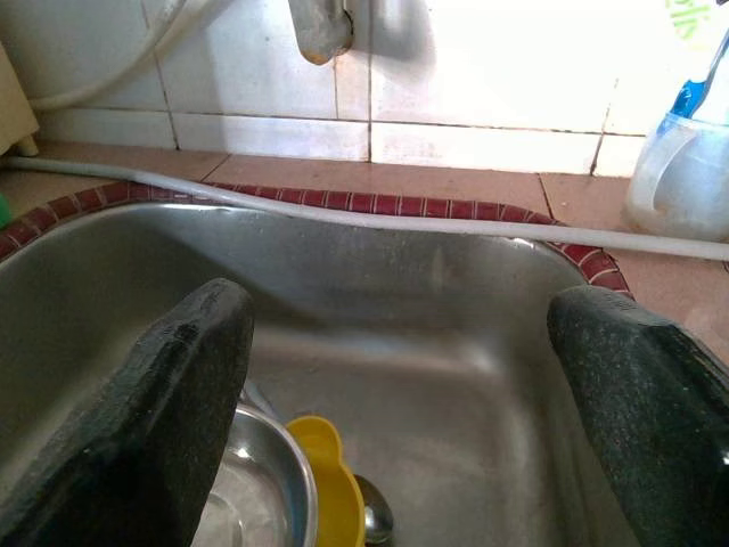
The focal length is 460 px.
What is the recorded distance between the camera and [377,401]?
39.7 centimetres

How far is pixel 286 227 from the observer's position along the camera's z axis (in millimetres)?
375

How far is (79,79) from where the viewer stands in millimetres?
427

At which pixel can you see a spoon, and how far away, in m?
(377, 522), 0.294 m

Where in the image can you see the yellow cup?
(324, 484)

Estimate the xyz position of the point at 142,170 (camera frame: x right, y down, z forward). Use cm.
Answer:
(-20.2, -8.9, 41.9)

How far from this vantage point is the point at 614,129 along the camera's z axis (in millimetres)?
380

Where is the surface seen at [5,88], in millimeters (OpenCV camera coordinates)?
(-311, -155, 397)

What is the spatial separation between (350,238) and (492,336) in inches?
5.66

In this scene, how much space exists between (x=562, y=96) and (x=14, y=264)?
43.8cm

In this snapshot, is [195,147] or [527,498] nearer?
[527,498]

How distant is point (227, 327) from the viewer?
0.082 metres

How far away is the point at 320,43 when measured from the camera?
30.6 centimetres

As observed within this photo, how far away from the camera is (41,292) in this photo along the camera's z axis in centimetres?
34.8

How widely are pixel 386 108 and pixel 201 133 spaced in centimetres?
18.1

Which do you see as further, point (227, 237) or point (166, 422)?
point (227, 237)

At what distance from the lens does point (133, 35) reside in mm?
397

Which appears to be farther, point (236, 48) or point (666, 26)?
point (236, 48)

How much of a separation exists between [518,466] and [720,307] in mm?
170
